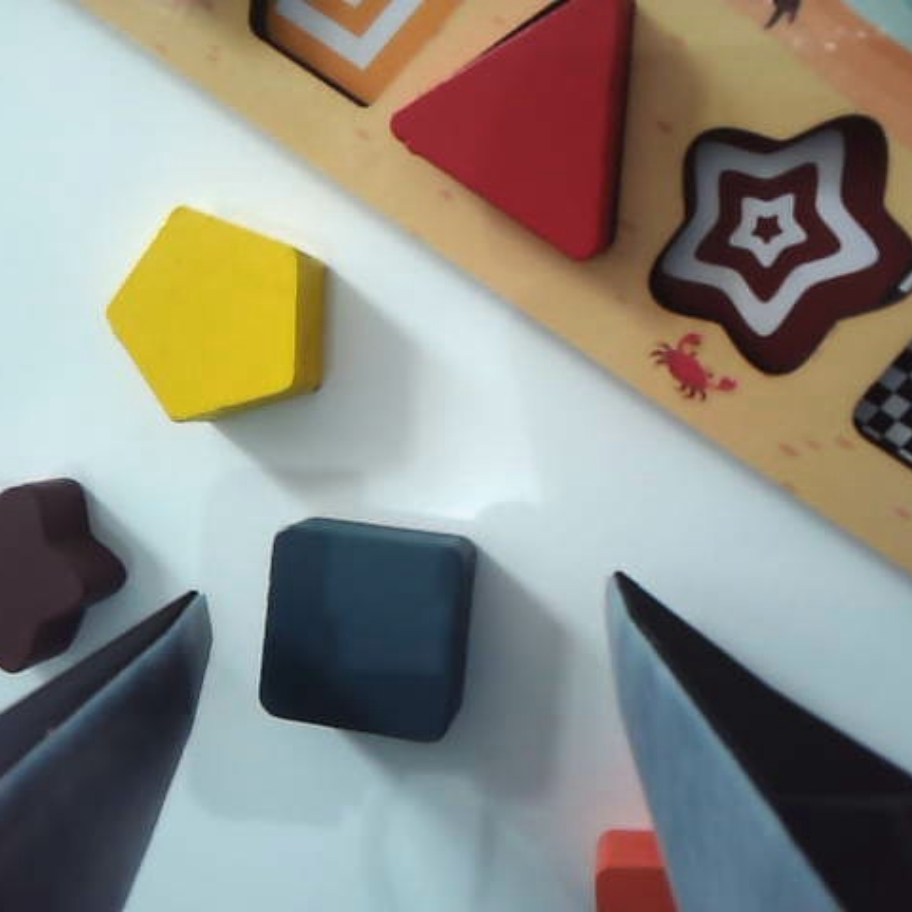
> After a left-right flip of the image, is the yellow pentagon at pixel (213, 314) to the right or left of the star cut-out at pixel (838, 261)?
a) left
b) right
b
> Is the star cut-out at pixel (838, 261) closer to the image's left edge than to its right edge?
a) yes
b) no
b
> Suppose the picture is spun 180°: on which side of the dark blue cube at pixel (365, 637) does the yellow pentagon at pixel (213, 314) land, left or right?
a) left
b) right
b
